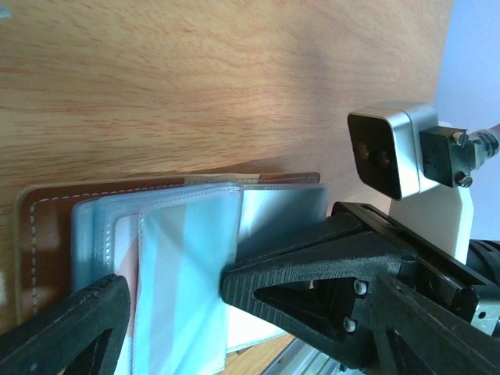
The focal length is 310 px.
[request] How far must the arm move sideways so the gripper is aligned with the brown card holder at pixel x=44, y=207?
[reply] The lateral offset of the brown card holder at pixel x=44, y=207 from the gripper fingertips is 5.9 centimeters to the left.
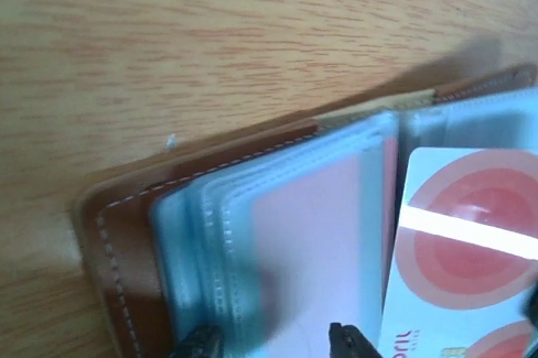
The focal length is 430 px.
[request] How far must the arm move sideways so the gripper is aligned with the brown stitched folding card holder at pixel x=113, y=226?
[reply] The lateral offset of the brown stitched folding card holder at pixel x=113, y=226 from the gripper fingertips is 3.0 centimeters to the left.
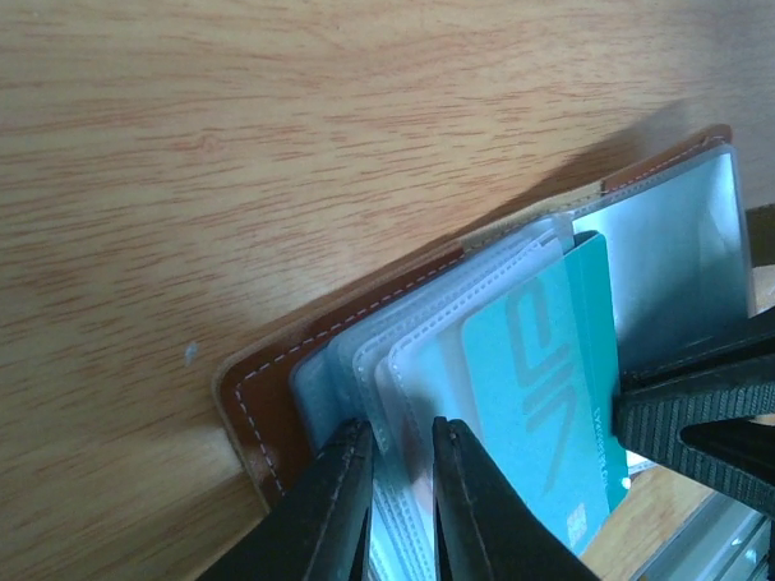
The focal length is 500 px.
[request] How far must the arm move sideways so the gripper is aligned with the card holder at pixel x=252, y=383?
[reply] The lateral offset of the card holder at pixel x=252, y=383 from the gripper fingertips is 2.6 centimeters to the left.
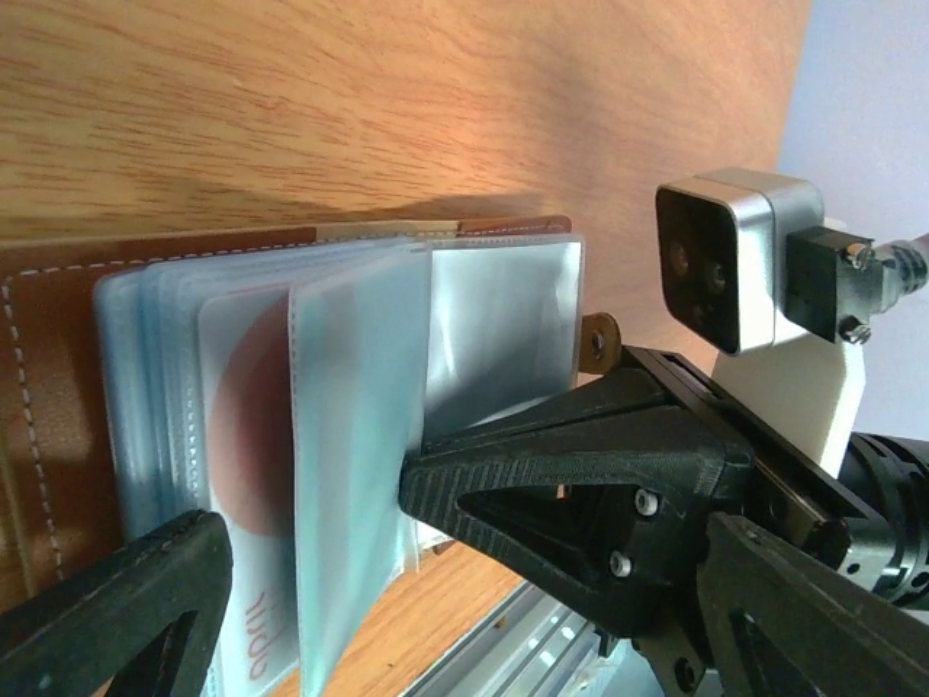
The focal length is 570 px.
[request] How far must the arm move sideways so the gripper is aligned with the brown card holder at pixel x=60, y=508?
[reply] The lateral offset of the brown card holder at pixel x=60, y=508 from the gripper fingertips is 6.4 centimeters to the left.
